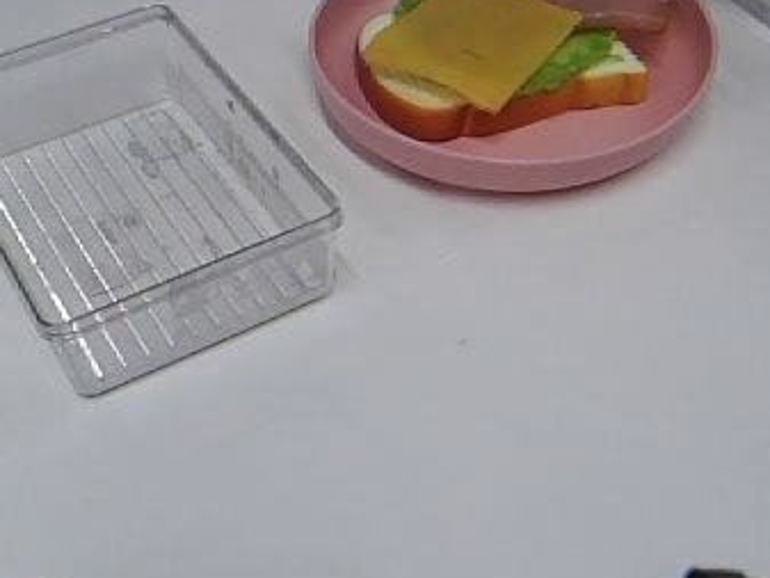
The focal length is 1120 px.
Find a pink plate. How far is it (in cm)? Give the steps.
Position in the image: (581, 147)
Edges: (314, 60), (714, 60)
Size in the image = 714 - 314 = 400 px
Real size ≈ 20.5 cm
Depth = focal length × real size / size in the image = 1120 × 20.5 / 400 = 57.4 cm
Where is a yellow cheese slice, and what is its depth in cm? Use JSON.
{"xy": [474, 39], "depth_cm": 57.8}
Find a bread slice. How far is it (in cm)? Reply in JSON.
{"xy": [428, 113], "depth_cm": 55.9}
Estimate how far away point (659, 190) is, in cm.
54.7
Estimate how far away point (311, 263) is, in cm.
48.7
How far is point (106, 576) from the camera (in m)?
0.41
